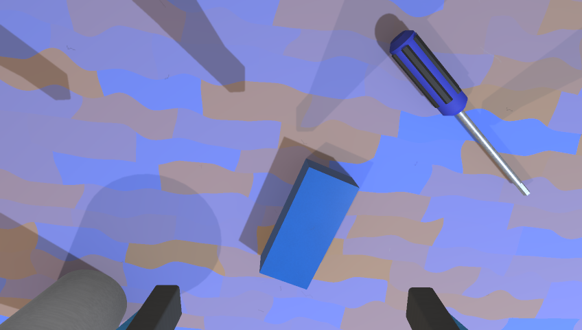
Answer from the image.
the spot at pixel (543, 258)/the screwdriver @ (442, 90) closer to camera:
screwdriver @ (442, 90)
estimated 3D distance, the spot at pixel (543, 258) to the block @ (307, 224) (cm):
17
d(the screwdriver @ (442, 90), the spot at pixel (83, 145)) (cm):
20
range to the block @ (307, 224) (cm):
19
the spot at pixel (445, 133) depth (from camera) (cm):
20
